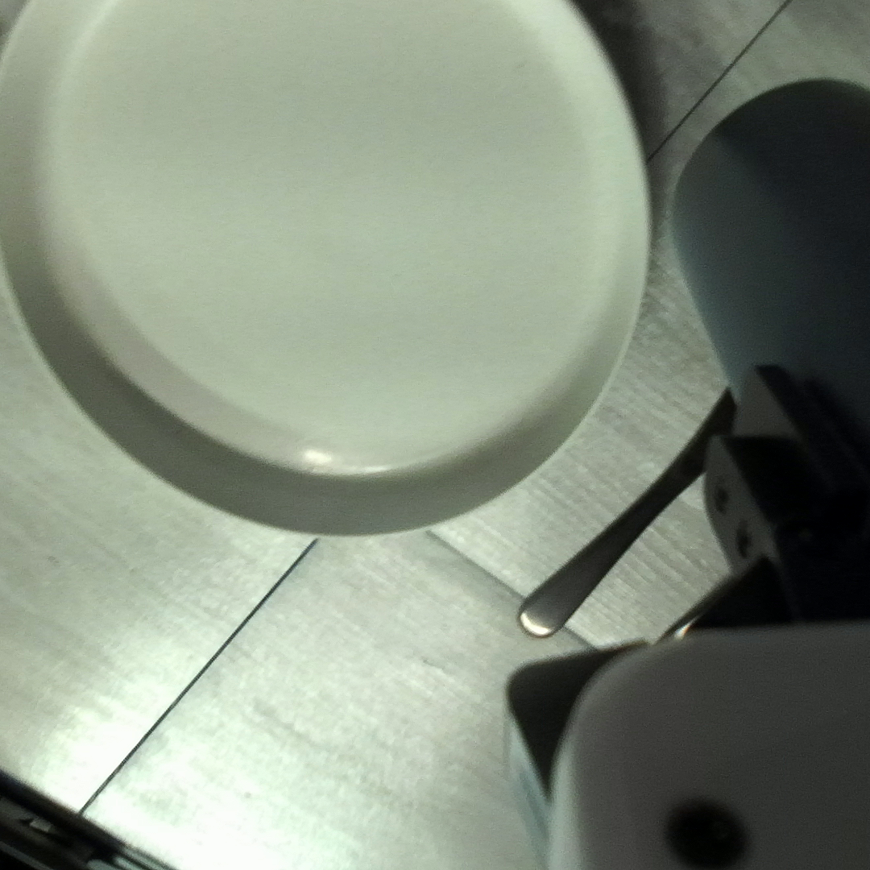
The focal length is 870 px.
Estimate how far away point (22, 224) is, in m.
0.341
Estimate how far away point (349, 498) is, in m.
0.373
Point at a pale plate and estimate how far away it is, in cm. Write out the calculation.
Pixel: (317, 188)
Edge pixels: (3, 267), (645, 267)
Apparent size = 645 - 3 = 642 px
Real size: about 24.8 cm
Depth = focal length * real size / apparent size = 870 * 24.8 / 642 = 33.6 cm
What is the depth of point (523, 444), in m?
0.352
